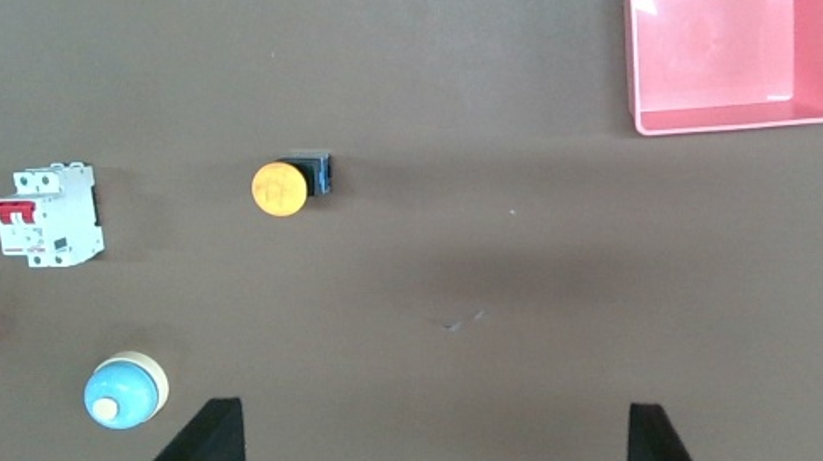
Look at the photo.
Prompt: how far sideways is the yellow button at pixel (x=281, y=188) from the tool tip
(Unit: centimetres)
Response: It comes to 13.1 centimetres left.

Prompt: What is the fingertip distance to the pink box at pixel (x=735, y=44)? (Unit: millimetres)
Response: Close to 428 millimetres.

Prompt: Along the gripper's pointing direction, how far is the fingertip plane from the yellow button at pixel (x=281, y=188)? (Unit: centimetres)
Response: Around 30.5 centimetres to go.

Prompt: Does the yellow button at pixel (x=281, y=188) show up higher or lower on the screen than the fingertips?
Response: The yellow button at pixel (x=281, y=188) is higher in the picture.

